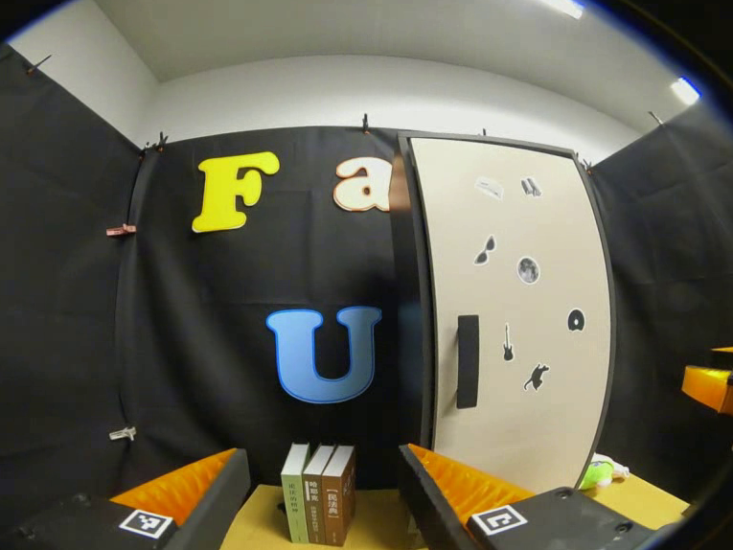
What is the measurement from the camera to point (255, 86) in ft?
3.52

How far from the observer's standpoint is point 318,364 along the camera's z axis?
849 mm

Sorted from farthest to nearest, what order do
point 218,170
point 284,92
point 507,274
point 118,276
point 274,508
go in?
point 284,92
point 218,170
point 118,276
point 274,508
point 507,274

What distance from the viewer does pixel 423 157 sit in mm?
504

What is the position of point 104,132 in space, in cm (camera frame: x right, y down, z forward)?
(-78.3, -55.9, 59.9)

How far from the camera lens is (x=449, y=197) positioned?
1.583ft

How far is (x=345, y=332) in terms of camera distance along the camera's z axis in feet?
2.89

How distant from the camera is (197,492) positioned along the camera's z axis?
0.08 metres

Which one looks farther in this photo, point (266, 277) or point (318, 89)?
point (318, 89)

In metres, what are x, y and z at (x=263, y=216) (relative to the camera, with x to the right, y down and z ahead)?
(-0.319, -0.217, 0.912)

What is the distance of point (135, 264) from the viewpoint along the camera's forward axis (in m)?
0.74

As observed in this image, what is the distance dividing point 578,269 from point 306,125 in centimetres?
104.2

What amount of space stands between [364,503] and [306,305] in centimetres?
69.8

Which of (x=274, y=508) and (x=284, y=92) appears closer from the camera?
(x=274, y=508)

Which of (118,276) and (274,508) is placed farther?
(118,276)

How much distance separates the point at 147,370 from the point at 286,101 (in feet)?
4.09

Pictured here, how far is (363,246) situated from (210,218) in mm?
497

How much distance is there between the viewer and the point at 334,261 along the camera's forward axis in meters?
0.93

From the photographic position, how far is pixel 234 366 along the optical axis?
785 millimetres

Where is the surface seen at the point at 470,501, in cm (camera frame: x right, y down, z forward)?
(4.4, 9.2, 7.9)

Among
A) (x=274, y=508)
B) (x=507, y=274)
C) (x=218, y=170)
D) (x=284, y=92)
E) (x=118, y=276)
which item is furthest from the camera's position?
(x=284, y=92)

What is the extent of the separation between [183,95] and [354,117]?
85.9 centimetres

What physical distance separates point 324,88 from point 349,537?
173.4cm
